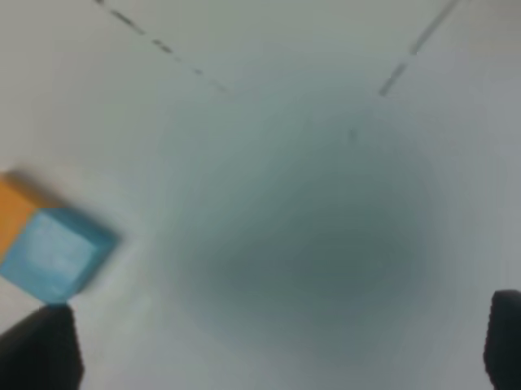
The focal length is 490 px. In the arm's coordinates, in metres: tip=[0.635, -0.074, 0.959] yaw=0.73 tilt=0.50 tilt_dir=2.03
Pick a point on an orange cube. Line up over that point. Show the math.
Orange cube: at (14, 215)
Spot straight below the gripper: (209, 267)
Error right in the picture ≈ -0.109 m
Error up in the picture ≈ 0.032 m
Picture right, in the arm's axes = (cos(yaw), sin(yaw)) = (cos(0.73), sin(0.73)) = (0.745, 0.667)
Picture up, in the arm's axes = (-sin(yaw), cos(yaw)) = (-0.667, 0.745)
Move = error right × picture right + error up × picture up = -0.109 × (0.745, 0.667) + 0.032 × (-0.667, 0.745) = (-0.103, -0.049) m
New position = tip + move = (0.635, -0.074) + (-0.103, -0.049) = (0.532, -0.123) m
Distance to move = √((-0.103)² + (-0.049)²) = 0.114 m
Lined up already (within 0.02 m)? 0.114 ≥ 0.02, so no
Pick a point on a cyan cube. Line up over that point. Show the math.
Cyan cube: at (54, 257)
Spot straight below the gripper: (209, 267)
Error right in the picture ≈ -0.088 m
Error up in the picture ≈ 0.009 m
Picture right, in the arm's axes = (cos(yaw), sin(yaw)) = (cos(0.73), sin(0.73)) = (0.745, 0.667)
Picture up, in the arm's axes = (-sin(yaw), cos(yaw)) = (-0.667, 0.745)
Move = error right × picture right + error up × picture up = -0.088 × (0.745, 0.667) + 0.009 × (-0.667, 0.745) = (-0.072, -0.052) m
New position = tip + move = (0.635, -0.074) + (-0.072, -0.052) = (0.563, -0.126) m
Distance to move = √((-0.072)² + (-0.052)²) = 0.089 m
Lined up already (within 0.02 m)? 0.089 ≥ 0.02, so no
